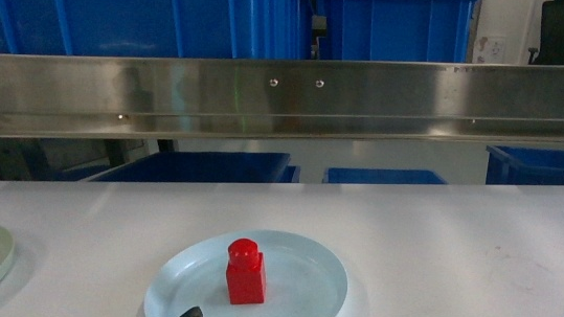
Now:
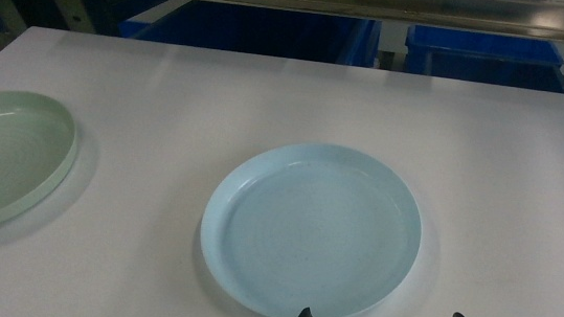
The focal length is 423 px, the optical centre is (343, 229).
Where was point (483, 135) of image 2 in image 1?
[389, 216]
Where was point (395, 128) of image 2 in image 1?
[315, 218]
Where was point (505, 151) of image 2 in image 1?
[409, 224]
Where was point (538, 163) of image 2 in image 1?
[436, 229]
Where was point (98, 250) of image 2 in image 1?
out of view
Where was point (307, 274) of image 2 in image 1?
out of view
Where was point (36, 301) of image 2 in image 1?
out of view
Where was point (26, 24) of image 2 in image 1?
out of view
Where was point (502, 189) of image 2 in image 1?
[411, 249]
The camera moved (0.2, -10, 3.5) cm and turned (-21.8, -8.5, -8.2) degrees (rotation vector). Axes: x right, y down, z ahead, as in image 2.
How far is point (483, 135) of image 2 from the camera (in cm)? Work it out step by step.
Same point in image 1: (389, 216)
Lens distortion: small
With the camera's turn undone = (389, 216) rotated by (21.8, 8.5, 8.2) degrees = (476, 55)
Parallax in y = 55 - 135 = -80 px
Pixels from centre = 55 - 229 = -174 px
Depth = (focal length * move down - pixels from centre * move ahead) / parallax = (423 * (-10) - (-174) * 3.5) / (-80) = (-4230 - (-609)) / (-80) = -3621 / (-80) = 45.3 cm
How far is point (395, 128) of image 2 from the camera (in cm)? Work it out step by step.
Same point in image 1: (315, 218)
Lens distortion: small
With the camera's turn undone = (315, 218) rotated by (21.8, 8.5, 8.2) degrees = (393, 47)
Parallax in y = 47 - 128 = -81 px
Pixels from centre = 47 - 229 = -182 px
Depth = (focal length * move down - pixels from centre * move ahead) / parallax = (423 * (-10) - (-182) * 3.5) / (-81) = (-4230 - (-637)) / (-81) = -3593 / (-81) = 44.4 cm
